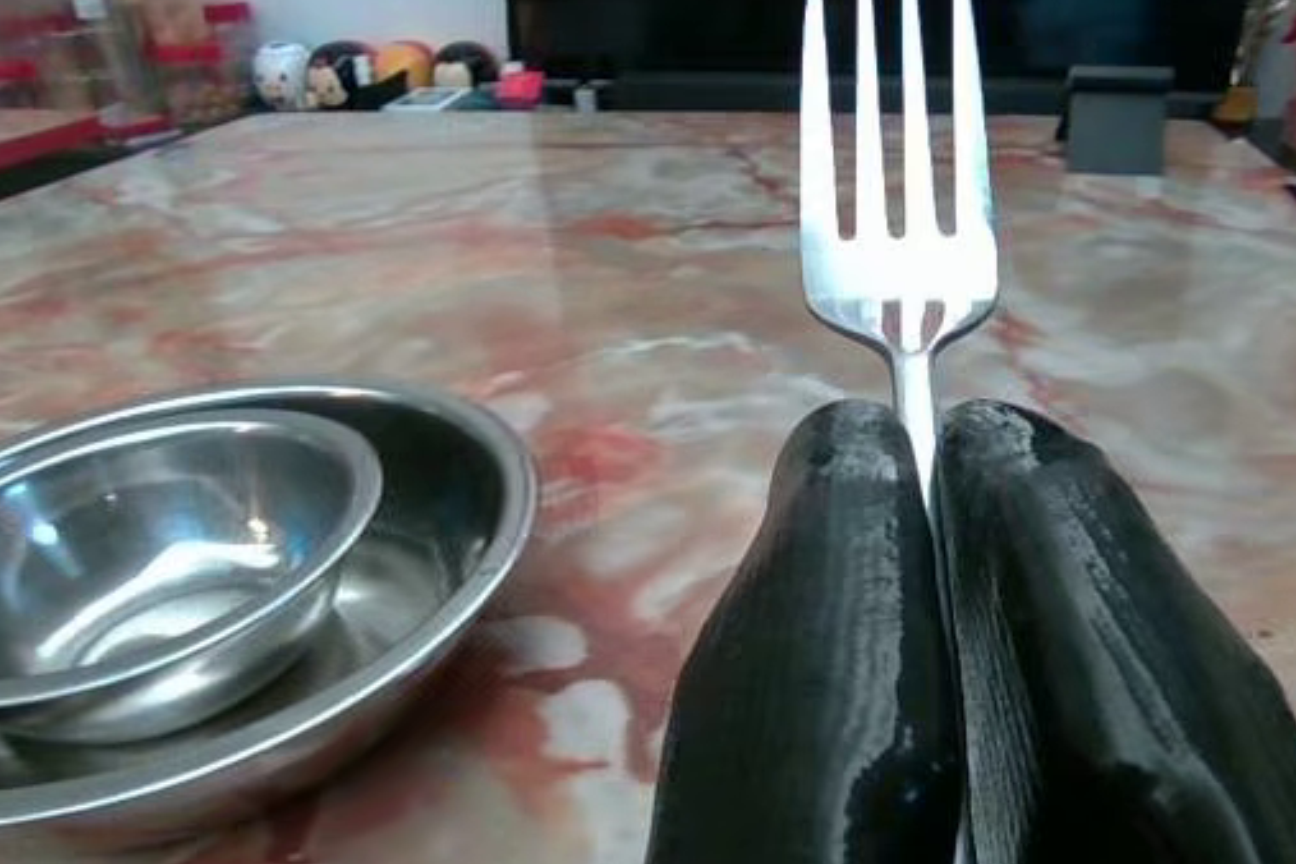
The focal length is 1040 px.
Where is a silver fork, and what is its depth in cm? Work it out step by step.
Position in the image: (906, 292)
Edge pixels: (800, 249), (992, 233)
Apparent size = √((992 - 800)² + (249 - 233)²) = 193 px
Physical size ≈ 2.3 cm
Distance = focal length · physical size / apparent size = 1040 · 2.3 / 193 = 12.4 cm
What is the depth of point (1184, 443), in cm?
37.2
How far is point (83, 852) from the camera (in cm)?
22.1
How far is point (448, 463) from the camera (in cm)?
28.7
